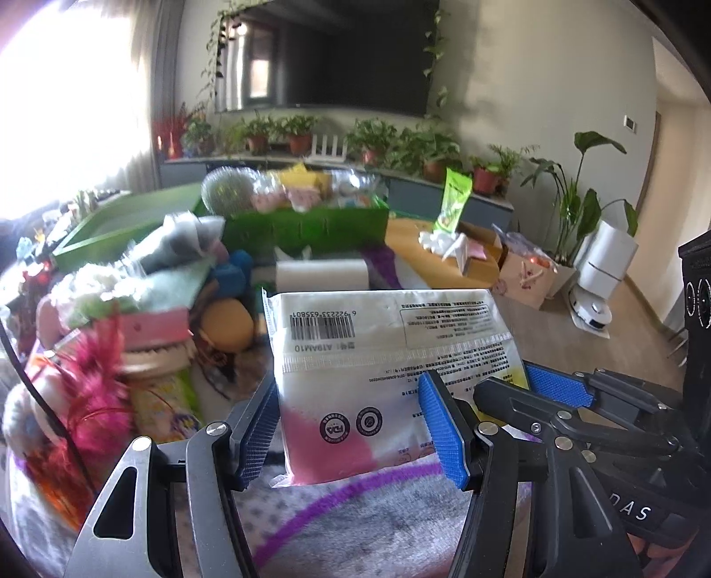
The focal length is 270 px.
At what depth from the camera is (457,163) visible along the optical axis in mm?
1145

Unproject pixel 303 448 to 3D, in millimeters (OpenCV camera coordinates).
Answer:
(-19, 55, 92)

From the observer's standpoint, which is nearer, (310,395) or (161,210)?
(310,395)

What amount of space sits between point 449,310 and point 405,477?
12.0 centimetres

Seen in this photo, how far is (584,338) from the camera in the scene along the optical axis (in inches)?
42.45

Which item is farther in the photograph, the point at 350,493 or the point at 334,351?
the point at 350,493

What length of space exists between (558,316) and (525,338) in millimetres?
391

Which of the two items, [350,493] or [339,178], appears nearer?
[350,493]

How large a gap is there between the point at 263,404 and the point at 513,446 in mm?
86

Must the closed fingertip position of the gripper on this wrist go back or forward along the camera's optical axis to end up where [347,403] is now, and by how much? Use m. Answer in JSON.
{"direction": "back", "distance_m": 0.026}

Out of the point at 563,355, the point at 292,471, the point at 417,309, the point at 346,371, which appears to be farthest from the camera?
the point at 563,355

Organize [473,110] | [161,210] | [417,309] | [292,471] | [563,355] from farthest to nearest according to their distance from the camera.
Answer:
[473,110] → [563,355] → [161,210] → [417,309] → [292,471]

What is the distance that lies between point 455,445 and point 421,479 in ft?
0.39

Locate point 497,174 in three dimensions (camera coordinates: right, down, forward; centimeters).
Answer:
(71.5, -64.6, 112.2)

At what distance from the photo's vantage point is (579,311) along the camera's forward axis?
117.0 centimetres

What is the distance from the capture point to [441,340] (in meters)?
0.13

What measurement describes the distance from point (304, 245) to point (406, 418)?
300mm

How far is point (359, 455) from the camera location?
98 millimetres

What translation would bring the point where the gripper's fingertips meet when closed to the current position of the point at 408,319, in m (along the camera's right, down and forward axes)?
(0.027, -0.027, 0.004)

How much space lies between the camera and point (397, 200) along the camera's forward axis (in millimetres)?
1391

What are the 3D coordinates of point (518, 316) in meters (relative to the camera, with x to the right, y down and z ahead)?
(0.804, 0.062, 1.162)

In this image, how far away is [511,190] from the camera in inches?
50.96

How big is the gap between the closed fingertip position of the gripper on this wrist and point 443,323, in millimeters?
54

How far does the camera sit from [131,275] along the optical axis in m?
0.20

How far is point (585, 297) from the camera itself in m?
1.19

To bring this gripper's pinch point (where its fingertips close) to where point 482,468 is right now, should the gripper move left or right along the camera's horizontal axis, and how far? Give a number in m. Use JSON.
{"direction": "right", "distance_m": 0.038}

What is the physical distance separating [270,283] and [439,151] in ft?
3.92
